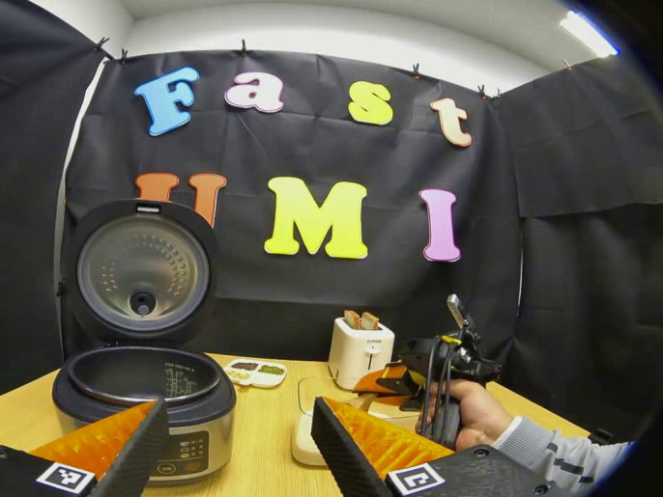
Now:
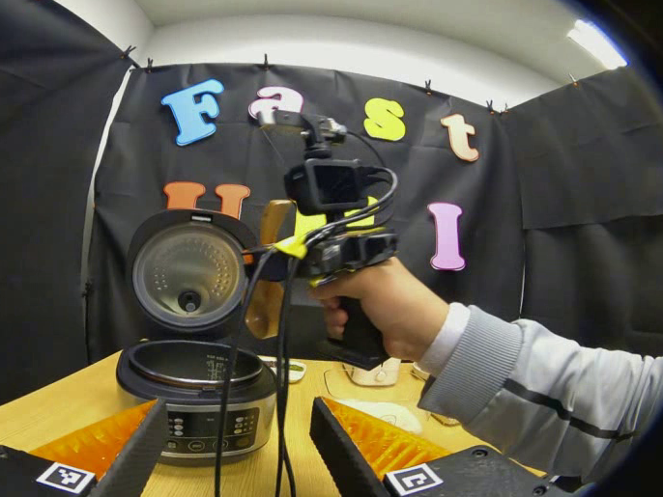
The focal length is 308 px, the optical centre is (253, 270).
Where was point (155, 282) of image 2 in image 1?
[103, 282]
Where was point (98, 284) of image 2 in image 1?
[71, 282]
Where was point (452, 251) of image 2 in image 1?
[447, 241]
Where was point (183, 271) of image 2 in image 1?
[134, 270]
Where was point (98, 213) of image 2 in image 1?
[68, 209]
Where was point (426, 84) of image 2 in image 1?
[414, 68]
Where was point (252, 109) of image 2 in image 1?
[229, 96]
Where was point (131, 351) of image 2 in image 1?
[72, 363]
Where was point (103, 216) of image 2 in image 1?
[74, 212]
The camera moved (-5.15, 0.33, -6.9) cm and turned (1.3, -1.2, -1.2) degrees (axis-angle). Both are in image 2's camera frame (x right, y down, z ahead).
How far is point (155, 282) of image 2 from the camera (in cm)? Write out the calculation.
Same point in image 1: (103, 282)
Lens distortion: too large to triangulate
Depth ≈ 49.0 cm
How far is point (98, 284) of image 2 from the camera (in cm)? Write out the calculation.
Same point in image 1: (71, 282)
Lens distortion: too large to triangulate
Depth ≈ 105.6 cm
